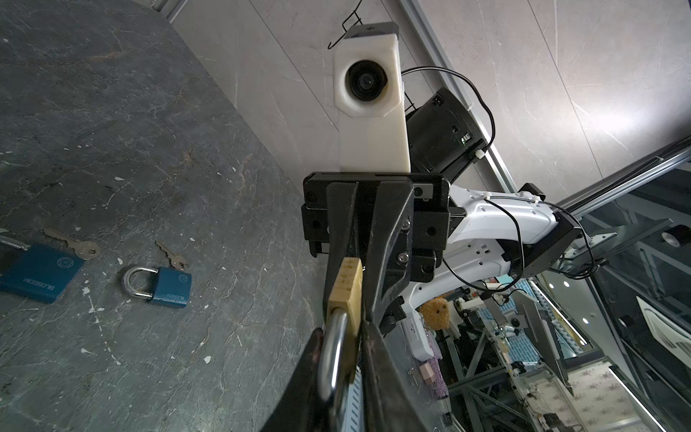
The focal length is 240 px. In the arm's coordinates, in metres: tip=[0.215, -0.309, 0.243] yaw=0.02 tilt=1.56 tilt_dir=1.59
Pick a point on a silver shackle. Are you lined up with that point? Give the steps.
Silver shackle: at (332, 359)
Spot straight below the gripper: (343, 344)
Gap right in the image ≈ -0.017 m
Gap up in the image ≈ -0.019 m
Image right, in the arm's axes = (cos(yaw), sin(yaw)) = (cos(0.02), sin(0.02)) = (1.000, 0.020)
Image up, in the arm's axes = (-sin(yaw), cos(yaw)) = (-0.020, 1.000)
Move = gap right · image right + gap up · image up = -0.017 · (1.000, 0.020) + (-0.019) · (-0.020, 1.000) = (-0.017, -0.019) m
Goal = tip + move = (0.215, -0.309) + (-0.017, -0.019) = (0.198, -0.328) m
Distance to move = √((-0.017)² + (-0.019)²) = 0.025 m
Lined up (within 0.02 m)? 0.025 ≥ 0.02, so no
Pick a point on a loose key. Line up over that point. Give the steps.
Loose key: at (172, 258)
Spot straight below the gripper: (343, 344)
Gap right in the image ≈ -0.060 m
Gap up in the image ≈ 0.175 m
Image right, in the arm's axes = (cos(yaw), sin(yaw)) = (cos(0.02), sin(0.02)) = (1.000, 0.020)
Image up, in the arm's axes = (-sin(yaw), cos(yaw)) = (-0.020, 1.000)
Move = gap right · image right + gap up · image up = -0.060 · (1.000, 0.020) + 0.175 · (-0.020, 1.000) = (-0.064, 0.174) m
Goal = tip + move = (0.215, -0.309) + (-0.064, 0.174) = (0.151, -0.135) m
Distance to move = √((-0.064)² + 0.174²) = 0.185 m
Already lined up (within 0.02 m)? 0.185 ≥ 0.02, so no
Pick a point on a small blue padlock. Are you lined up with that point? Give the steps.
Small blue padlock: at (168, 286)
Spot straight below the gripper: (343, 344)
Gap right in the image ≈ -0.044 m
Gap up in the image ≈ 0.137 m
Image right, in the arm's axes = (cos(yaw), sin(yaw)) = (cos(0.02), sin(0.02)) = (1.000, 0.020)
Image up, in the arm's axes = (-sin(yaw), cos(yaw)) = (-0.020, 1.000)
Move = gap right · image right + gap up · image up = -0.044 · (1.000, 0.020) + 0.137 · (-0.020, 1.000) = (-0.047, 0.136) m
Goal = tip + move = (0.215, -0.309) + (-0.047, 0.136) = (0.168, -0.173) m
Distance to move = √((-0.047)² + 0.136²) = 0.144 m
Lined up (within 0.02 m)? 0.144 ≥ 0.02, so no
